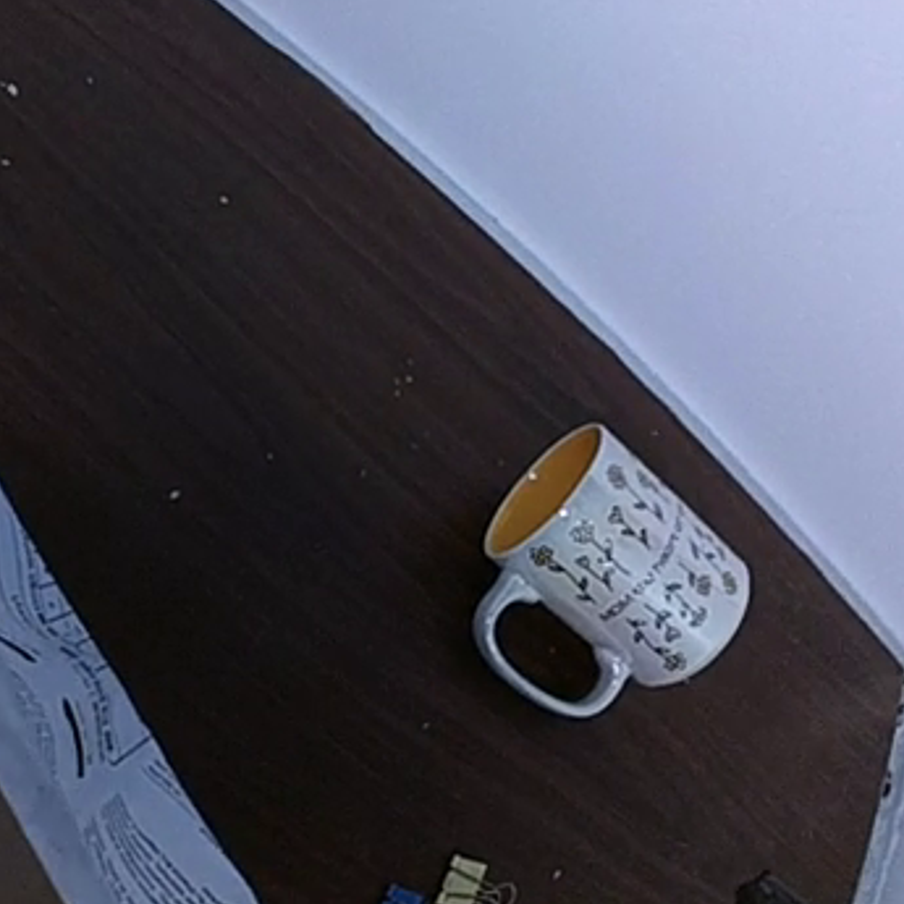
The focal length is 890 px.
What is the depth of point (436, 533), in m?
0.458
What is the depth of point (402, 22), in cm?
52.9
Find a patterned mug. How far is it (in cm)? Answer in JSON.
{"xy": [590, 538], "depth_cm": 40.3}
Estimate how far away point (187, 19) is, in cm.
52.3
